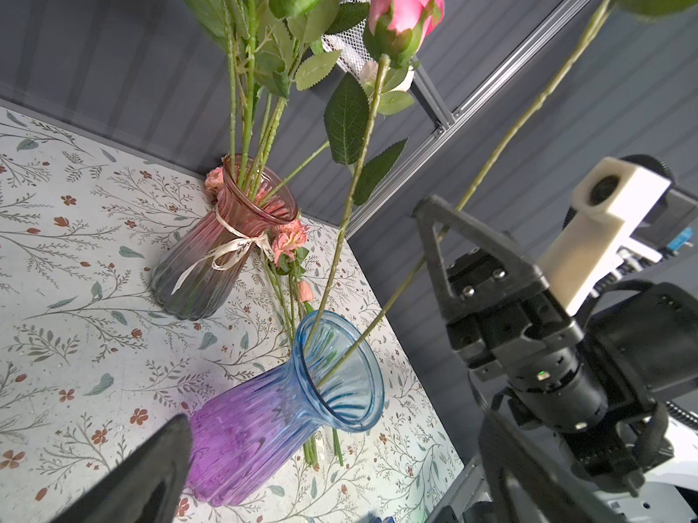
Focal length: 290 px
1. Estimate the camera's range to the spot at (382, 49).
approx. 19.8 cm
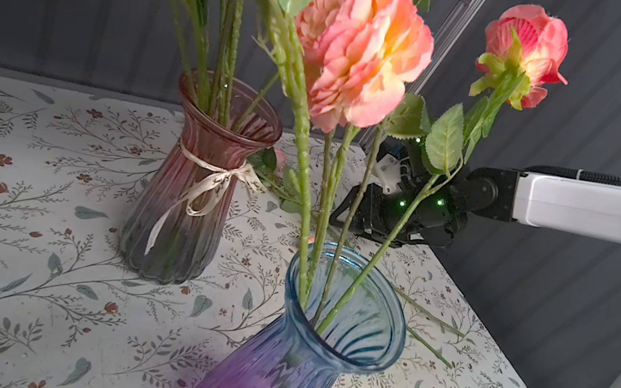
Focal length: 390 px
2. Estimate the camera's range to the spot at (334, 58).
approx. 18.2 cm
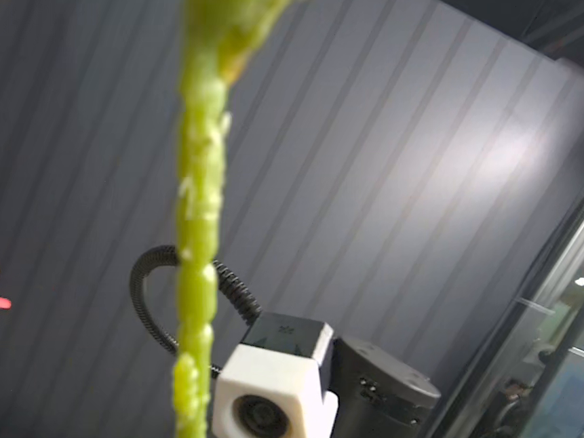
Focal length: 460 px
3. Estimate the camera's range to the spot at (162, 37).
approx. 74.8 cm
